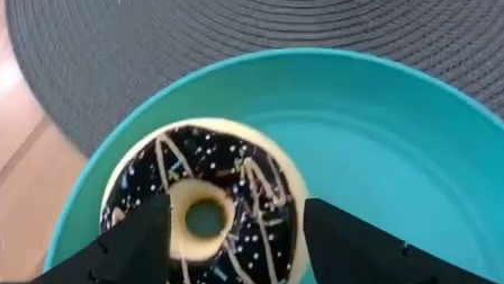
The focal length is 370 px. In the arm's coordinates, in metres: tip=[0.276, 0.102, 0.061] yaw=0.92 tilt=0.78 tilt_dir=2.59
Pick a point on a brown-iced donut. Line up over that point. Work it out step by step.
Brown-iced donut: pixel (205, 223)
Where the gripper would land: (243, 229)
Offset right in the image ≈ -0.015 m
Offset up in the image ≈ 0.005 m
Image right, in the arm's axes = (cos(yaw), sin(yaw)) = (cos(0.92), sin(0.92)) = (0.606, 0.796)
Image up, in the arm's axes = (-sin(yaw), cos(yaw)) = (-0.796, 0.606)
Move = offset right · image right + offset up · image up = -0.015 · (0.606, 0.796) + 0.005 · (-0.796, 0.606) = (-0.013, -0.009) m
Target = tip + move = (0.276, 0.102) + (-0.013, -0.009) = (0.263, 0.093) m
Distance to move = √((-0.013)² + (-0.009)²) = 0.016 m
Lined up already (within 0.02 m)? 0.016 < 0.02, so yes
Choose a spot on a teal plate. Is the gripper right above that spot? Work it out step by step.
Teal plate: pixel (431, 168)
Where the gripper would land: (243, 229)
Offset right in the image ≈ 0.082 m
Offset up in the image ≈ 0.030 m
Image right, in the arm's axes = (cos(yaw), sin(yaw)) = (cos(0.92), sin(0.92)) = (0.606, 0.796)
Image up, in the arm's axes = (-sin(yaw), cos(yaw)) = (-0.796, 0.606)
Move = offset right · image right + offset up · image up = 0.082 · (0.606, 0.796) + 0.030 · (-0.796, 0.606) = (0.026, 0.083) m
Target = tip + move = (0.276, 0.102) + (0.026, 0.083) = (0.302, 0.185) m
Distance to move = √(0.026² + 0.083²) = 0.087 m
Lined up (within 0.02 m)? 0.087 ≥ 0.02, so no
